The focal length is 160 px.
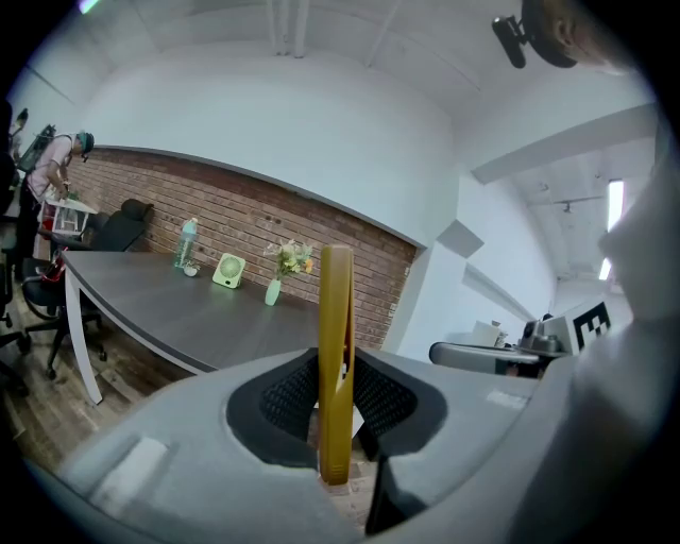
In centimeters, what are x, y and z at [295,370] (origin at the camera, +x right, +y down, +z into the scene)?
(-2.3, 5.6, 7.9)

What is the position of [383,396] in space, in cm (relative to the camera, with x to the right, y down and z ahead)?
(2.4, 6.8, 7.1)

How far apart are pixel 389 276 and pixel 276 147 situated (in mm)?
1218

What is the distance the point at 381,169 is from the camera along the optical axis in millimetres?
1009

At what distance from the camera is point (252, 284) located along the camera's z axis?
0.955 meters

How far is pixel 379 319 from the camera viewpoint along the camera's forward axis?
1215 mm

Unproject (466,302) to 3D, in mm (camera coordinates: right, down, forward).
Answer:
(1387, 346, 1435)

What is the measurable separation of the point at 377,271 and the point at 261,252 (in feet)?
2.745

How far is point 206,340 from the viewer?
31.0 centimetres

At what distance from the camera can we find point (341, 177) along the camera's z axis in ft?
3.128

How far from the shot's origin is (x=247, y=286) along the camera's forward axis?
2.870ft

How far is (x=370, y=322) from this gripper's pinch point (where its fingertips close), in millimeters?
1170

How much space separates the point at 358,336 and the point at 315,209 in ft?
3.258

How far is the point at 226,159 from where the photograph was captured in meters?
0.784

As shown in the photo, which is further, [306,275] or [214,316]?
[306,275]

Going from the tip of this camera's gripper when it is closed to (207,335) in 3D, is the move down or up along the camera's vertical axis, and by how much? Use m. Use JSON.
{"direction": "down", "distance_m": 0.115}

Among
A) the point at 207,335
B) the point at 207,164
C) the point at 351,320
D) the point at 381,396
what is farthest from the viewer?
the point at 207,164

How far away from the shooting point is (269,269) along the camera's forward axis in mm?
1021

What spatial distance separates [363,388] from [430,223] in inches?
52.13

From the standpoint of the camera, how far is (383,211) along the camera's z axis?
102.9 centimetres

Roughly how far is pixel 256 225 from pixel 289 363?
3.600 ft

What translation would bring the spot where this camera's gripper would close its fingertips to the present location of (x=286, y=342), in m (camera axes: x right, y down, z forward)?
(-0.171, 0.176, 0.359)

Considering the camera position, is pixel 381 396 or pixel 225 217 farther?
pixel 225 217

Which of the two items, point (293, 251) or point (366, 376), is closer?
point (366, 376)

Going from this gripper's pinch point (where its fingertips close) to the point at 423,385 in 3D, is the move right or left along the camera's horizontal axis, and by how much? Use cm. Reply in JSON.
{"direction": "right", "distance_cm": 3.0}

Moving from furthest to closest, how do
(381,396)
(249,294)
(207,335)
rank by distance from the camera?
(249,294)
(207,335)
(381,396)

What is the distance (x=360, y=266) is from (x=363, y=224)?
307mm
